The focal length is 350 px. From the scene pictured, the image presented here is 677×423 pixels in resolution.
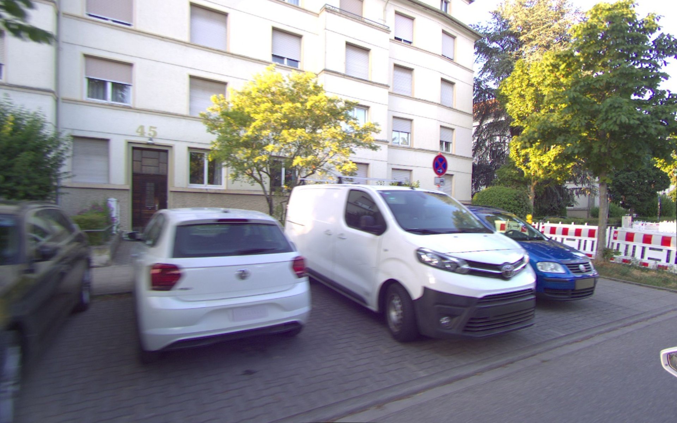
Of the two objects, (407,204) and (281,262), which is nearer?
(281,262)

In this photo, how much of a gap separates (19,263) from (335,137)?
866 cm

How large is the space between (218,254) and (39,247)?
1533 mm

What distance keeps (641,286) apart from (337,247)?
23.0 feet

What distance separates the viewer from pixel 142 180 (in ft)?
47.3

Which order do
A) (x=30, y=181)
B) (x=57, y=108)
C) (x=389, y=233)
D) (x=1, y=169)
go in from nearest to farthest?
(x=389, y=233)
(x=1, y=169)
(x=30, y=181)
(x=57, y=108)

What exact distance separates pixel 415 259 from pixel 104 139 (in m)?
14.4

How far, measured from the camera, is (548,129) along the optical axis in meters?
10.0

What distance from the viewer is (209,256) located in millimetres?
3198

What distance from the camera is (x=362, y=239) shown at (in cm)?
469

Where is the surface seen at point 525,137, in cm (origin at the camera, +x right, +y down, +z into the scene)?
(545, -217, 1025)

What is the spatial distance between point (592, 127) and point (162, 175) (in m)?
15.3

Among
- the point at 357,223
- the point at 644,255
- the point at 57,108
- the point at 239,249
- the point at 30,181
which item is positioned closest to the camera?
the point at 239,249

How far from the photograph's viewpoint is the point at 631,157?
9.89 m

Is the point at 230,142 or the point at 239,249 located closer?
the point at 239,249

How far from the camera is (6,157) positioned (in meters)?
7.87

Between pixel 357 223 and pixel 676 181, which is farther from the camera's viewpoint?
pixel 676 181

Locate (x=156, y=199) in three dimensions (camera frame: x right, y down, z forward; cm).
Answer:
(-783, -60, 1470)

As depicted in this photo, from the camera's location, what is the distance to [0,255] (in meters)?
2.86

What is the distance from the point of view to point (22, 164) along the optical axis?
8.21 meters

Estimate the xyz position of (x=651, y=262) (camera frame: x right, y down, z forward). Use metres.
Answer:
(8.18, 1.21, 9.14)

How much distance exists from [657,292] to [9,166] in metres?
14.1

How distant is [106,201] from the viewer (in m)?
11.2
